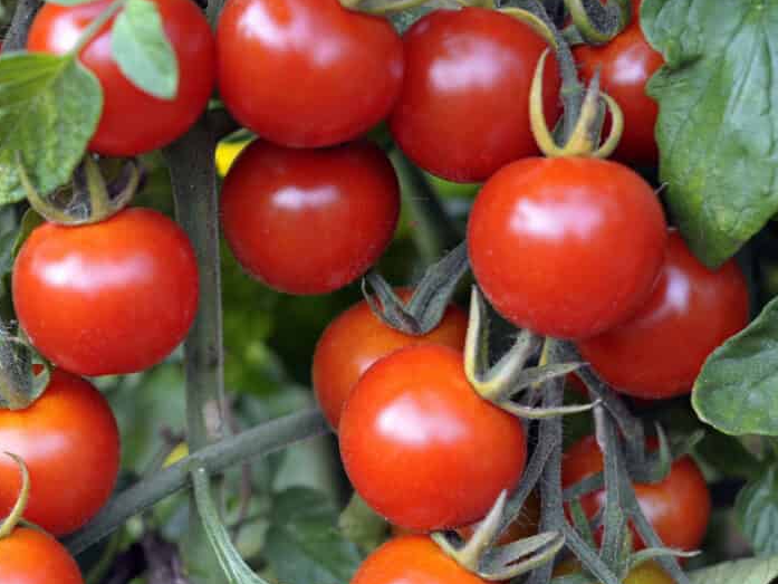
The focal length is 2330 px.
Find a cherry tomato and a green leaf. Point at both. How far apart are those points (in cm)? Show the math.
Cherry tomato: at (566, 245), depth ≈ 36.3 cm
Green leaf: at (749, 56), depth ≈ 38.5 cm
Offset in the image plane ≈ 4.6 cm
Depth offset = 38.5 - 36.3 = 2.2 cm
Total distance = √(offset in the image plane² + depth offset²) = √(4.6² + 2.2²) = 5.1 cm
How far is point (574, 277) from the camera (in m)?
0.36
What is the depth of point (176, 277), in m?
0.38
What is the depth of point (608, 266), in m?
0.36
